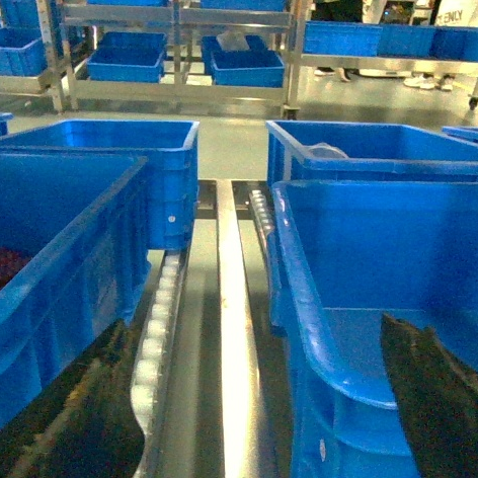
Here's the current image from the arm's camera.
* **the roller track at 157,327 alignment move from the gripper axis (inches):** left: 3.4, then down: 10.0
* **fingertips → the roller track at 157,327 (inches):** 15.4
